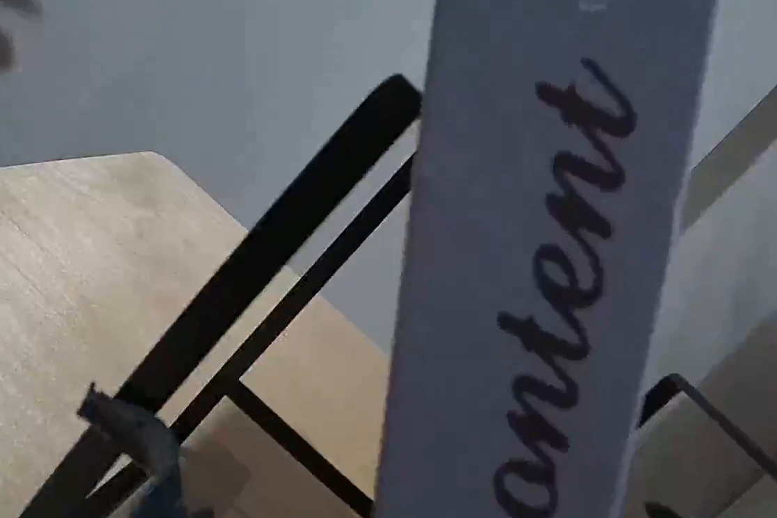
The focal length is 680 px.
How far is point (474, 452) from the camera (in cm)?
8.1
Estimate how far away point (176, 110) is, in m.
1.393
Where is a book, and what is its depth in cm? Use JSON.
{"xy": [529, 376], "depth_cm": 7.8}
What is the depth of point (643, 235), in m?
0.074
